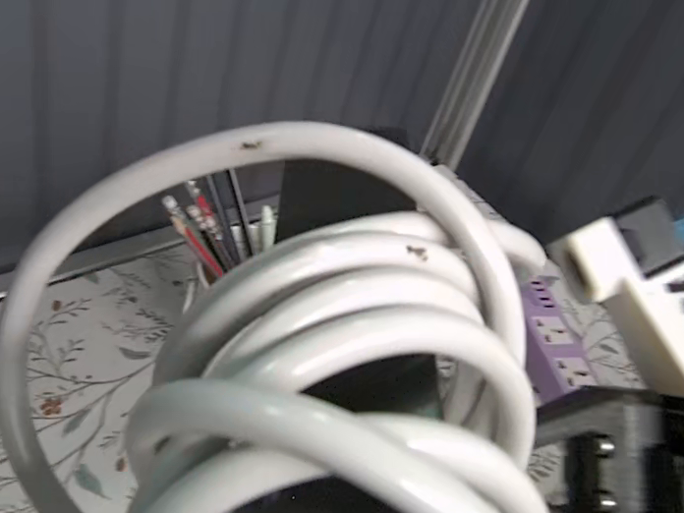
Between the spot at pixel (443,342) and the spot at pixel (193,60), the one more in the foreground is the spot at pixel (443,342).
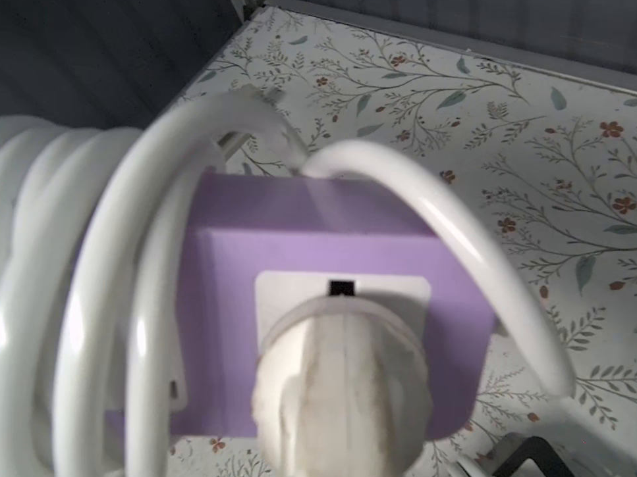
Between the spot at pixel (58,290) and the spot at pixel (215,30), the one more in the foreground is the spot at pixel (58,290).
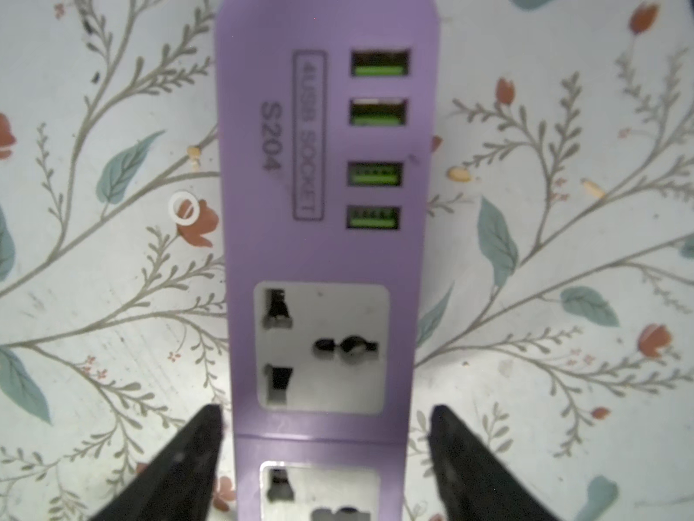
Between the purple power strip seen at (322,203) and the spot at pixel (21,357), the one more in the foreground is the purple power strip seen at (322,203).
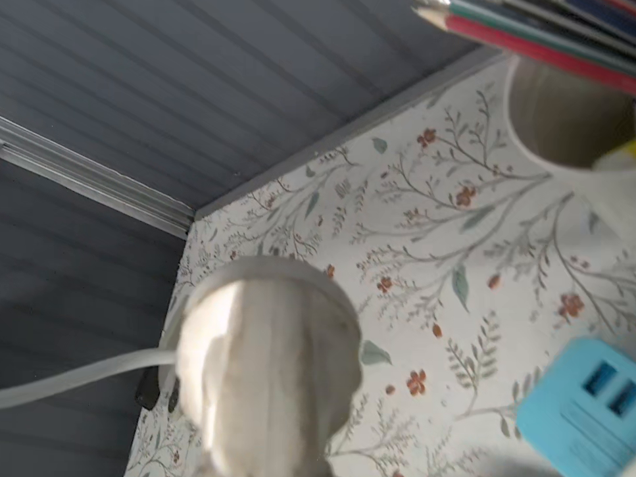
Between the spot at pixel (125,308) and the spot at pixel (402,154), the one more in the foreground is the spot at pixel (402,154).
